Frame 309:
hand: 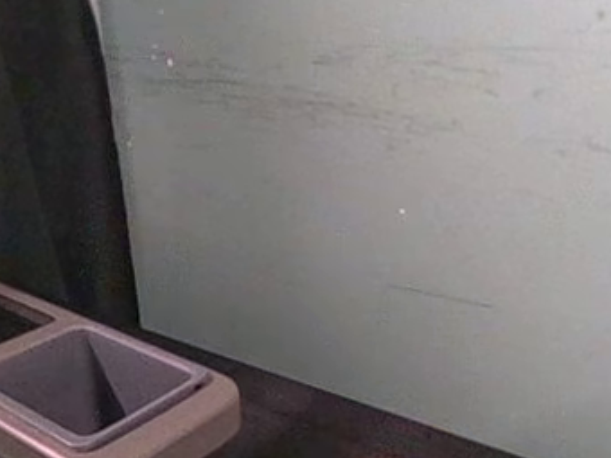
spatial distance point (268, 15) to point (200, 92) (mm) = 138
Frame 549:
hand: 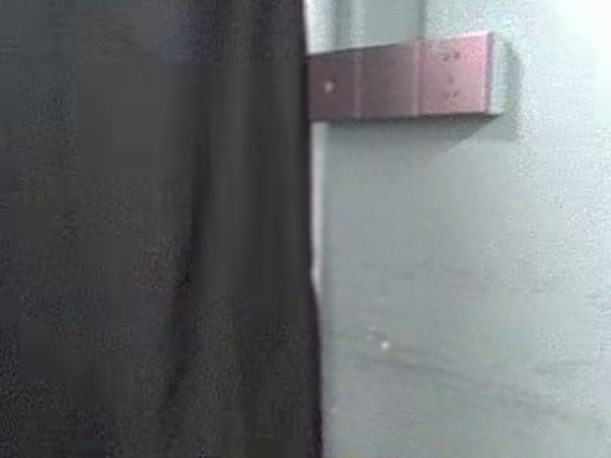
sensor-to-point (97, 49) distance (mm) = 822
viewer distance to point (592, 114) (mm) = 730
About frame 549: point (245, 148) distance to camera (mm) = 932
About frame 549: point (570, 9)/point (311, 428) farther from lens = point (311, 428)
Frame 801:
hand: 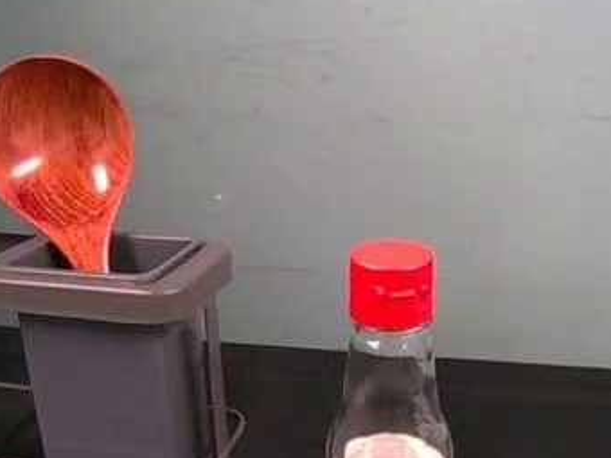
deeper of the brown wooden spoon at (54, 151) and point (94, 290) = brown wooden spoon at (54, 151)
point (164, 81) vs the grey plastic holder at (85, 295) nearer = grey plastic holder at (85, 295)
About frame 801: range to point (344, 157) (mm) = 809
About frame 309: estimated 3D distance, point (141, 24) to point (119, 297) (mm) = 382
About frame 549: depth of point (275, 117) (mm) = 935
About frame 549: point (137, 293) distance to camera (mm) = 888
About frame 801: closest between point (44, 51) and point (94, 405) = point (94, 405)
